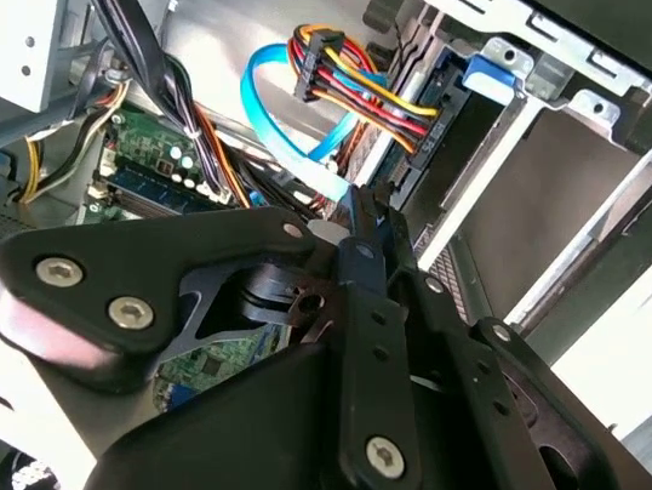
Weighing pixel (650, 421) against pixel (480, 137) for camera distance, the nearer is pixel (480, 137).
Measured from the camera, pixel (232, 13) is 30.1 centimetres away.
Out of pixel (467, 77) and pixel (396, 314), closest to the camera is pixel (396, 314).
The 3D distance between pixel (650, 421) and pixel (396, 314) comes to 190.1 centimetres.
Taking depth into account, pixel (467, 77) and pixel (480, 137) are 2.6 centimetres apart.
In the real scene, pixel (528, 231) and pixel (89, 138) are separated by 28.4 centimetres, point to point.
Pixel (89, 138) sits 32.6 centimetres from the camera.
